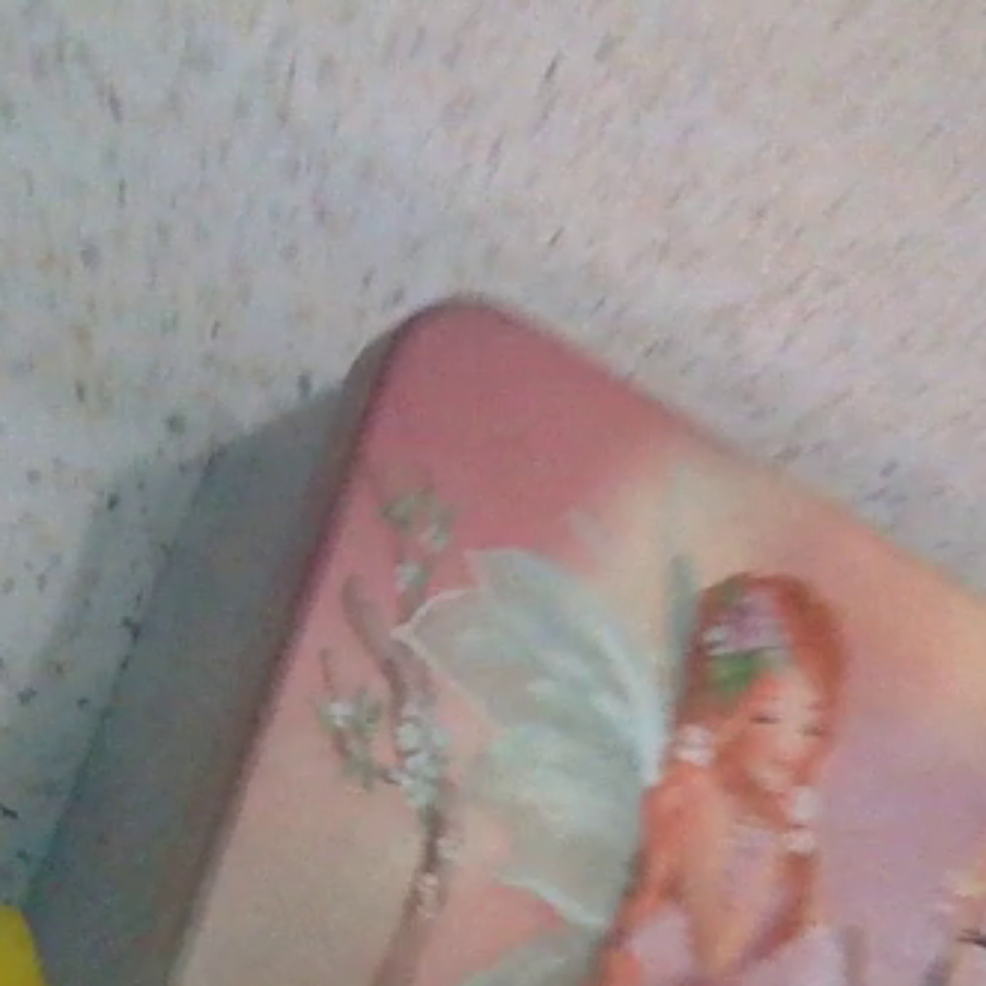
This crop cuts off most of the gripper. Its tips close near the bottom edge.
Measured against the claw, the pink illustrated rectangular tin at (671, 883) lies right.
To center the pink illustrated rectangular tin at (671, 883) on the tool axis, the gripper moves 1.0 cm right and 4.1 cm down.
